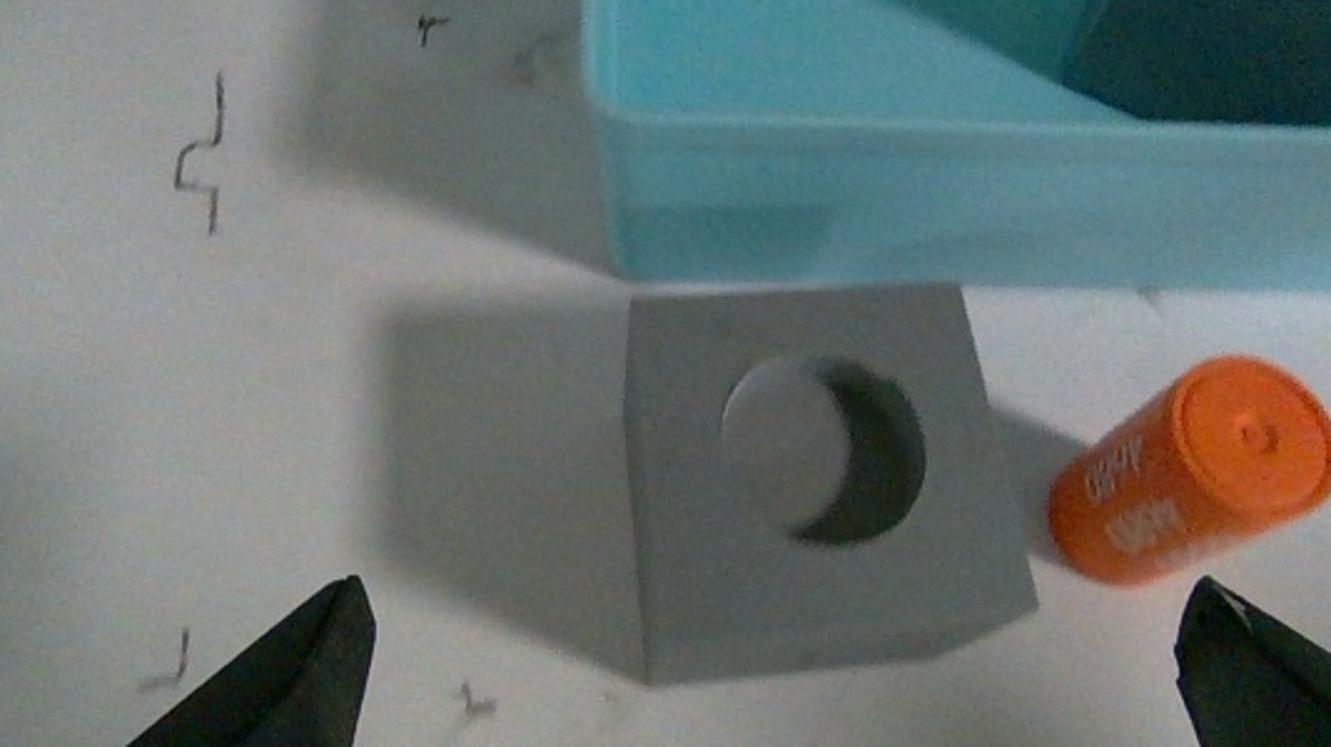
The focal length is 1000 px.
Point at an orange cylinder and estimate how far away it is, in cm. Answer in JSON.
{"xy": [1232, 454], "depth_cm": 25.2}
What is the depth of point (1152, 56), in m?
0.367
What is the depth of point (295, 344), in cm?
33.5
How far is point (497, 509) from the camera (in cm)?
31.6
